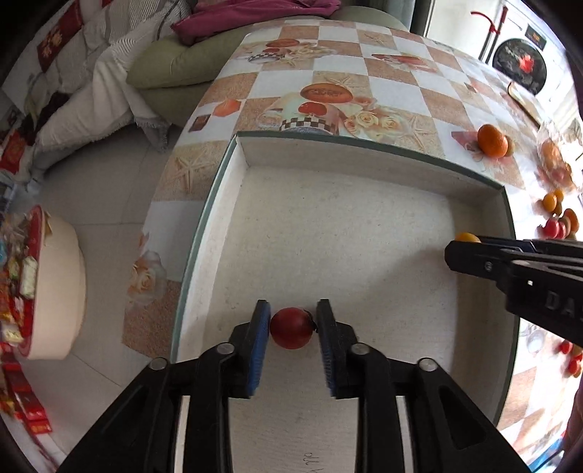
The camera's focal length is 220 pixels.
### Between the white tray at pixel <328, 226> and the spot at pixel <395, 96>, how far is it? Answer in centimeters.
18.1

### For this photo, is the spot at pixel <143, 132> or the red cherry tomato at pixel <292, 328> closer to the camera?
red cherry tomato at pixel <292, 328>

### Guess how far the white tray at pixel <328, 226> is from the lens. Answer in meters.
0.146

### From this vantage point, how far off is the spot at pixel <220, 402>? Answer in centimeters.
5.1

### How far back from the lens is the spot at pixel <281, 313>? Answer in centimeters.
11.4

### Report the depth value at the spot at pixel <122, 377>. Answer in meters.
0.126

